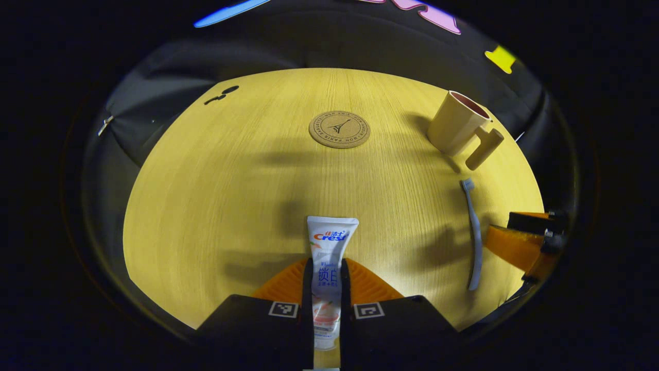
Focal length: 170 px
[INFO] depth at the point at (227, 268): 129 mm
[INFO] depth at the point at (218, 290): 113 mm
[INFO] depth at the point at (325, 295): 107 mm
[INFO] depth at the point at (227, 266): 130 mm
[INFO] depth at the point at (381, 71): 373 mm
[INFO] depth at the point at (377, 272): 139 mm
